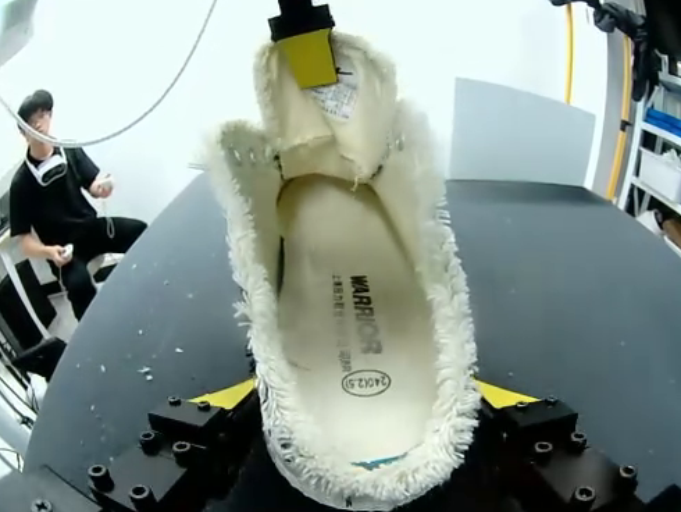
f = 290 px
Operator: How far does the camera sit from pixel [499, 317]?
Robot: 149 millimeters
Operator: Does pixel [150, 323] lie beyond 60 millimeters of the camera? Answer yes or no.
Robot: Yes
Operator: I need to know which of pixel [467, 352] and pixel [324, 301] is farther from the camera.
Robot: Pixel [324, 301]
